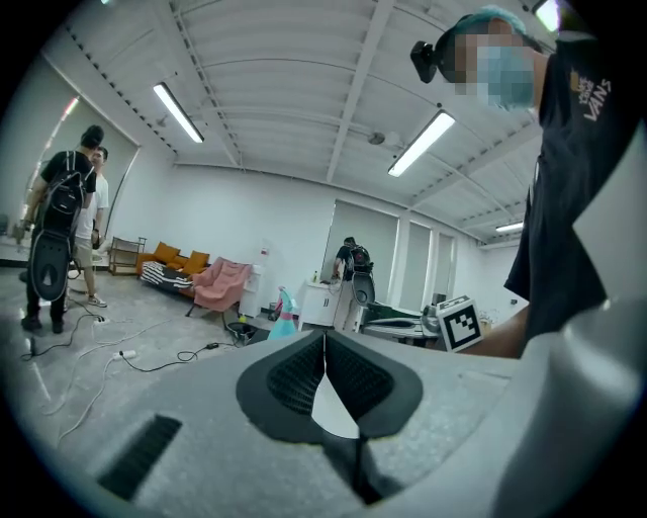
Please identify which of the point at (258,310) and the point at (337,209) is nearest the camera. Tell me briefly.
The point at (258,310).
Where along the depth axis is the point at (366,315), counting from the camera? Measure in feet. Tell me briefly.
Estimated at 1.8 ft.
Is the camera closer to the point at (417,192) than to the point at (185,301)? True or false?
False.
